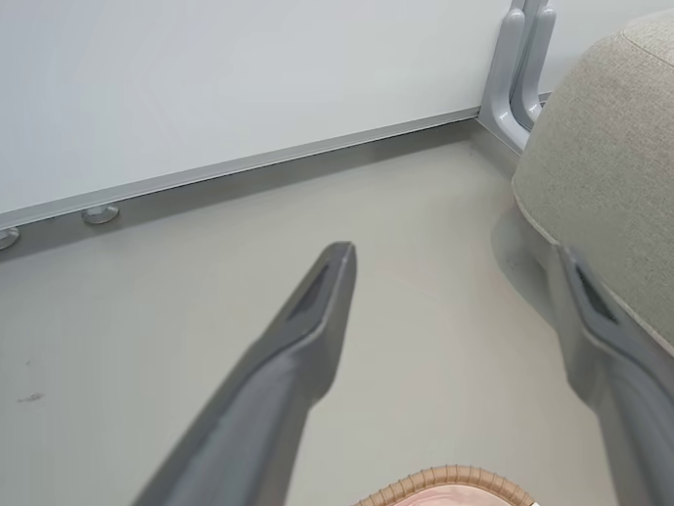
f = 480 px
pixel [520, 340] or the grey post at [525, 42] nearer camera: pixel [520, 340]
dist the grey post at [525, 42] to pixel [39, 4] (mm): 601
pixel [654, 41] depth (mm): 369
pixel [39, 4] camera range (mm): 420
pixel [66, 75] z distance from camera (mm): 468
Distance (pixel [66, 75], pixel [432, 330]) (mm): 436
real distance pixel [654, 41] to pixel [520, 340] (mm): 346
